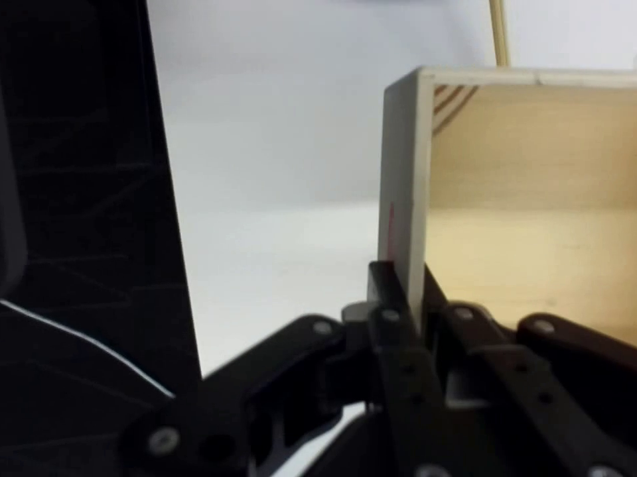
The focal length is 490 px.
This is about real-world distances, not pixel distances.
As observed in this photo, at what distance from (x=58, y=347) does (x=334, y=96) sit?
3.274 feet

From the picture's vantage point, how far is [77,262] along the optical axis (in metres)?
1.01

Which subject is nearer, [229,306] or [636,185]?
[636,185]

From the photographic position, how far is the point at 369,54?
0.30 meters

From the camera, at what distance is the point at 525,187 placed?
194 mm

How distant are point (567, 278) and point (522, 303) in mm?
21

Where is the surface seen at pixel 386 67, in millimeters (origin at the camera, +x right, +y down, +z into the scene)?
(43, -107, 308)

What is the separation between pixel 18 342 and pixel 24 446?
0.26 m

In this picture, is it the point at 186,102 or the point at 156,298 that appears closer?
the point at 186,102

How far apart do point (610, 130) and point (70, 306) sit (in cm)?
107.5

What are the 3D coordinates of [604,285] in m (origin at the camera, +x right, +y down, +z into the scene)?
(0.120, 0.020, 0.207)

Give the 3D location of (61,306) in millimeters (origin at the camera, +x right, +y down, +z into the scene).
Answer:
(-550, 146, 1028)

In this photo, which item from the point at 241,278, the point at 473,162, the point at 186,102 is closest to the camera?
the point at 473,162

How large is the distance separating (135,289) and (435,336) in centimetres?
101.5

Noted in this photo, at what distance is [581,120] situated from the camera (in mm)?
191

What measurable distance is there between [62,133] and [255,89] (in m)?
0.81

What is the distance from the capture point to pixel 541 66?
32.7cm

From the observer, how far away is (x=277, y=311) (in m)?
0.33

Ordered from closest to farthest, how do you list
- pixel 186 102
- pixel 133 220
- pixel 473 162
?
pixel 473 162 < pixel 186 102 < pixel 133 220

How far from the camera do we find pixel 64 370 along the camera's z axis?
106.4 cm

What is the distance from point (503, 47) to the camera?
12.01 inches

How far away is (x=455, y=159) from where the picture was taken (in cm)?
18.9

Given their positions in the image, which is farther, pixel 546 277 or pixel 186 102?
pixel 186 102
